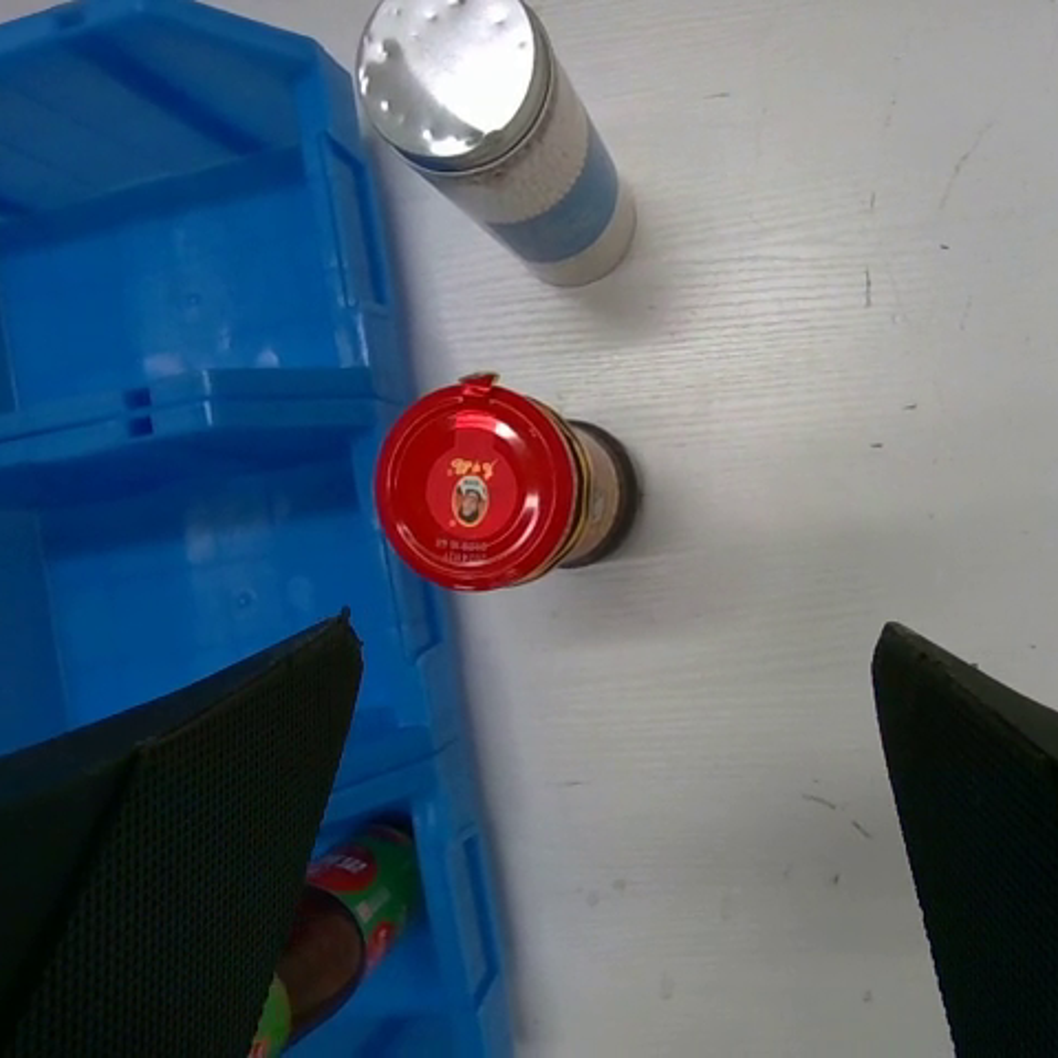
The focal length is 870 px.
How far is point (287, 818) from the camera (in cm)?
12.0
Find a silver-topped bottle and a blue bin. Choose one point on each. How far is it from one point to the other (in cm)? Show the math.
Silver-topped bottle: at (466, 89), depth ≈ 25.2 cm
Blue bin: at (100, 142), depth ≈ 38.8 cm
Gap in the image plane ≈ 20.2 cm
Depth gap = 38.8 - 25.2 = 13.6 cm
Total distance = sqrt(gap in the image plane^2 + depth gap^2) = sqrt(20.2^2 + 13.6^2) = 24.4 cm
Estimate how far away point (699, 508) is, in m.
0.39
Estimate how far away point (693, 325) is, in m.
0.39
